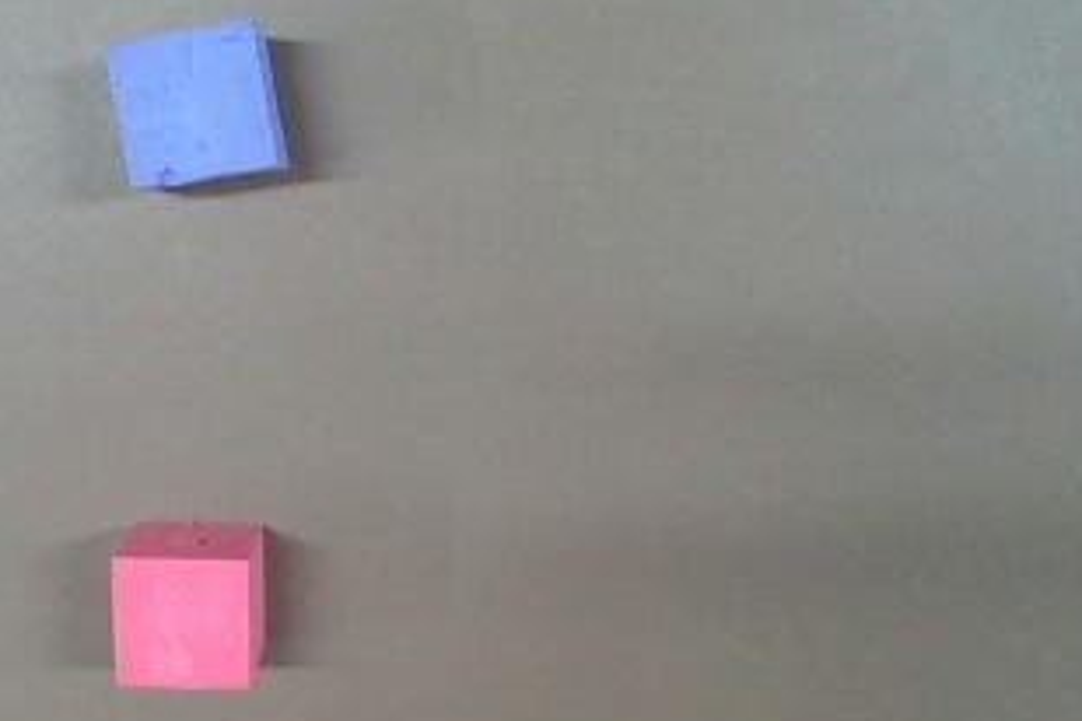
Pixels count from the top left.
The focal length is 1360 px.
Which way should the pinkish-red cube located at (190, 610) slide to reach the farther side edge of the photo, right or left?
right
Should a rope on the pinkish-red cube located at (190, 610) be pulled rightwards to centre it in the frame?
yes
